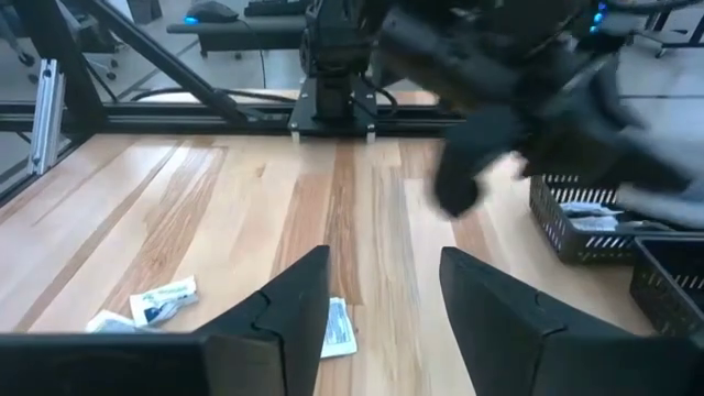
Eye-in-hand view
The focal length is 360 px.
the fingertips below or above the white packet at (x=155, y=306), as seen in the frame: Above.
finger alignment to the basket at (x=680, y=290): 8.4 inches right, then 3.4 inches down.
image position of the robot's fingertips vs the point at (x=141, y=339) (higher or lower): Higher.
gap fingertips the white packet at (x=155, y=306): 10.0 inches.
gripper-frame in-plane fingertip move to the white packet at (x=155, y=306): 6.7 inches left, then 4.9 inches down.
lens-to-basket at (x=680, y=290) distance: 9.5 inches.
